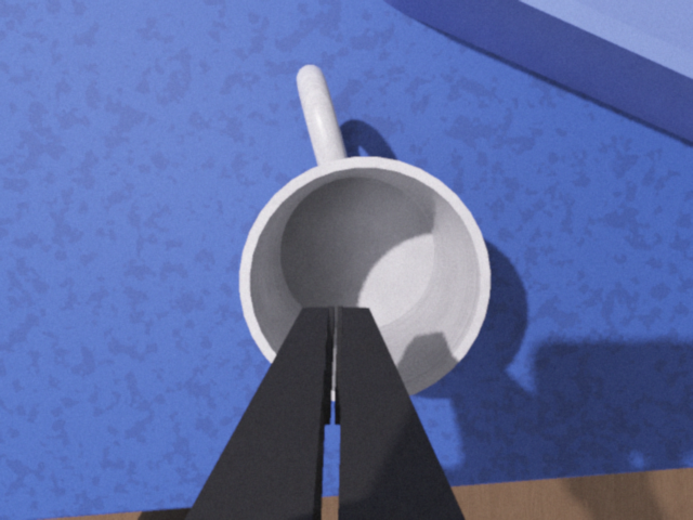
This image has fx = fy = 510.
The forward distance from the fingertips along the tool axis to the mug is 10.3 cm.
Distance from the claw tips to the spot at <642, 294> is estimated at 18.6 cm.
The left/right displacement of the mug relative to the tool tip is 1.2 cm right.
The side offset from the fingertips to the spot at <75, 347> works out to 12.7 cm left.
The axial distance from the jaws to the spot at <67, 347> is 8.5 cm.
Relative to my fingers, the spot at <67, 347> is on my left.
